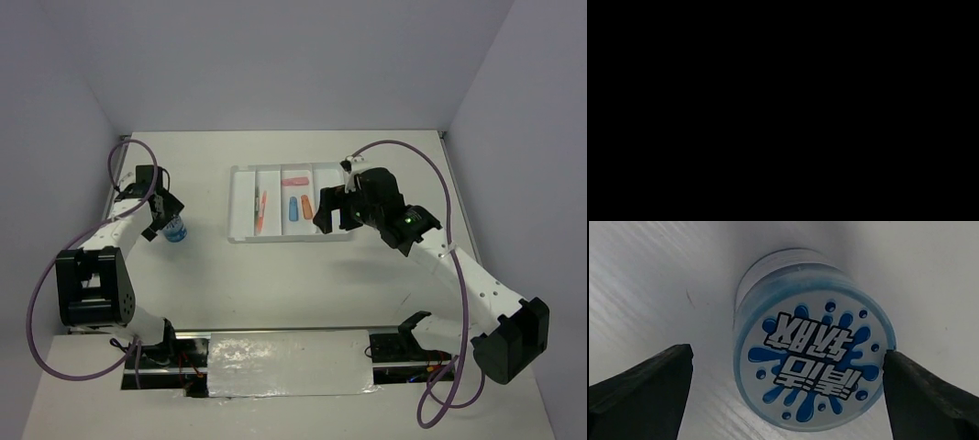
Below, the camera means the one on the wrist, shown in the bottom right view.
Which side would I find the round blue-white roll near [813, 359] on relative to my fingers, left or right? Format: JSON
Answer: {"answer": "right"}
